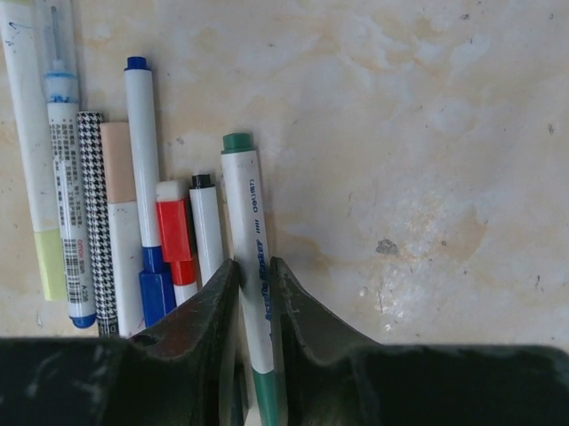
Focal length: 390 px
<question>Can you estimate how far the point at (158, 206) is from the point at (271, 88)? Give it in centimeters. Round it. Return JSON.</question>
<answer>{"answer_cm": 6}</answer>
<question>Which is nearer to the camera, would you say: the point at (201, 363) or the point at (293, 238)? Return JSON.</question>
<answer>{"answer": "point at (201, 363)"}</answer>
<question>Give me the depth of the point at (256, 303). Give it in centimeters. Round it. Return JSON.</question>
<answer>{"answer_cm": 15}</answer>
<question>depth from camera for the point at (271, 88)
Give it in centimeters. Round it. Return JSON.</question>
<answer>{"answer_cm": 14}</answer>
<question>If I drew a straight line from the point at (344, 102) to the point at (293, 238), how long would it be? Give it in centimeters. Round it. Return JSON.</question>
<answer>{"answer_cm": 5}</answer>
